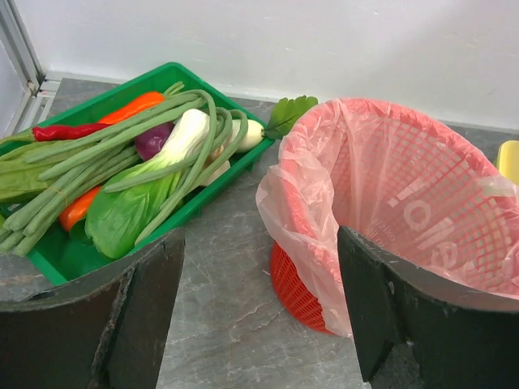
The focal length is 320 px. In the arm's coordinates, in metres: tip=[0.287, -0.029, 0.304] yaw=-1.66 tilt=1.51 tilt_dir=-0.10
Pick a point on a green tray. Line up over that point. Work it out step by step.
Green tray: pixel (63, 258)
Going straight down, the gripper lands at: (214, 354)
Gap right in the picture ≈ -0.198 m
Gap up in the picture ≈ 0.100 m
Picture right, in the arm's axes = (cos(yaw), sin(yaw)) = (cos(-1.66), sin(-1.66)) = (-0.089, -0.996)
Picture up, in the arm's axes = (-sin(yaw), cos(yaw)) = (0.996, -0.089)
Move = gap right × picture right + gap up × picture up = -0.198 × (-0.089, -0.996) + 0.100 × (0.996, -0.089) = (0.117, 0.188) m
New position = tip + move = (0.287, -0.029) + (0.117, 0.188) = (0.404, 0.159) m
Length of the move = √(0.117² + 0.188²) = 0.221 m
Already lined up (within 0.02 m)? 0.221 ≥ 0.02, so no
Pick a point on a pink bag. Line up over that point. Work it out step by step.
Pink bag: pixel (371, 166)
Going straight down, the gripper lands at: (214, 354)
Gap right in the picture ≈ 0.170 m
Gap up in the picture ≈ 0.194 m
Picture right, in the arm's axes = (cos(yaw), sin(yaw)) = (cos(-1.66), sin(-1.66)) = (-0.089, -0.996)
Picture up, in the arm's axes = (-sin(yaw), cos(yaw)) = (0.996, -0.089)
Move = gap right × picture right + gap up × picture up = 0.170 × (-0.089, -0.996) + 0.194 × (0.996, -0.089) = (0.178, -0.187) m
New position = tip + move = (0.287, -0.029) + (0.178, -0.187) = (0.465, -0.216) m
Length of the move = √(0.178² + (-0.187)²) = 0.258 m
Already lined up (within 0.02 m)? 0.258 ≥ 0.02, so no
